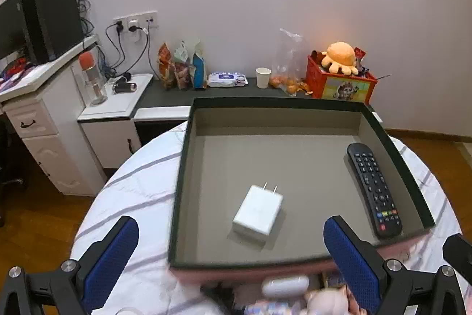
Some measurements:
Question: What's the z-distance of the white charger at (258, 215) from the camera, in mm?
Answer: 221

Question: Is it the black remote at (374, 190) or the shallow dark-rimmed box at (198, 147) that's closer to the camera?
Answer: black remote

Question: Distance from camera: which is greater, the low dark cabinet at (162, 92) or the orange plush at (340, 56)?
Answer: low dark cabinet

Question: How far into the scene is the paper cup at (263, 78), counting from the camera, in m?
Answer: 1.041

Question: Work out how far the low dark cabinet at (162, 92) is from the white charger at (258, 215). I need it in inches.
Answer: 38.2

